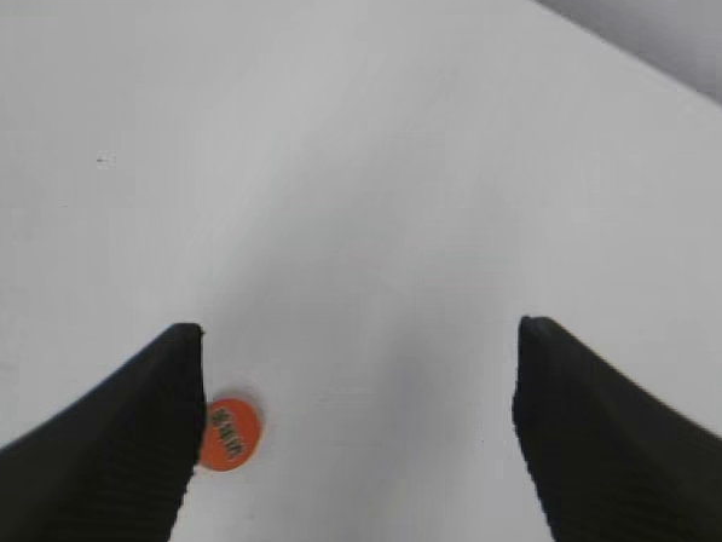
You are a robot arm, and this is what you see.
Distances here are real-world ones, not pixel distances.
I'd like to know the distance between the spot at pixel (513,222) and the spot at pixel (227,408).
roughly 17.8 centimetres
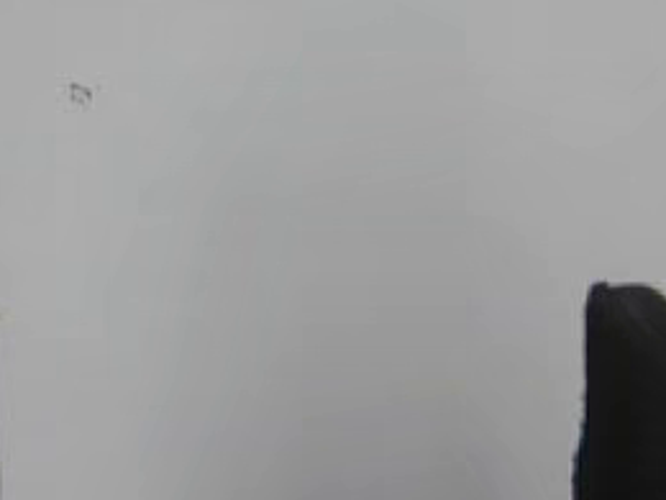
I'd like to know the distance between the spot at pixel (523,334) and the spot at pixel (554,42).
roughly 11.5 centimetres
